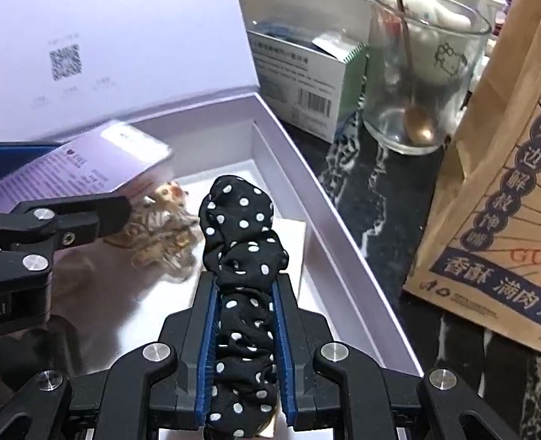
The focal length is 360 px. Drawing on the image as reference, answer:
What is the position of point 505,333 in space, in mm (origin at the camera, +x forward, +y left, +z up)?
(166, -135, -67)

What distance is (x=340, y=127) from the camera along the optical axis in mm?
258

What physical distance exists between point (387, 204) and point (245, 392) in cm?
17.4

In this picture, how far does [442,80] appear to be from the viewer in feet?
0.676

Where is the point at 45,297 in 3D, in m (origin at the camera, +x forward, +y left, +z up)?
(0.081, 0.060, -0.022)

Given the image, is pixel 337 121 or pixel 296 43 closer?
pixel 296 43

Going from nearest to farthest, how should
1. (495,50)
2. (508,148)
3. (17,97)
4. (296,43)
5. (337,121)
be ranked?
(508,148) → (495,50) → (17,97) → (296,43) → (337,121)

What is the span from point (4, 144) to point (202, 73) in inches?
4.67

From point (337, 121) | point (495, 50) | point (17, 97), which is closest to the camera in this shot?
point (495, 50)

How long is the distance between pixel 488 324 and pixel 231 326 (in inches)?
6.04

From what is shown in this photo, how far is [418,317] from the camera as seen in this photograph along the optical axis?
18.4 centimetres

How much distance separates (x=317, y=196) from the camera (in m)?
0.164

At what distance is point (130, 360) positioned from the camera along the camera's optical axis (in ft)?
0.238

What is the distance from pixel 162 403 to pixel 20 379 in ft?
0.352

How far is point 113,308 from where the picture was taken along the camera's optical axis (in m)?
0.179

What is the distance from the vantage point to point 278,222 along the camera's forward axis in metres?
0.168

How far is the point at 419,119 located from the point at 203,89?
0.157m

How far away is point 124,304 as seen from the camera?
0.593 feet

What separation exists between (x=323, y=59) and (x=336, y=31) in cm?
3.0

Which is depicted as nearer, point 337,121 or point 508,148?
point 508,148

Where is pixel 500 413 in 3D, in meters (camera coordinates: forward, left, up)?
(0.145, -0.127, -0.108)

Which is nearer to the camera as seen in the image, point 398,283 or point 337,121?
point 398,283

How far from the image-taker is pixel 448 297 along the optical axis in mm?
172
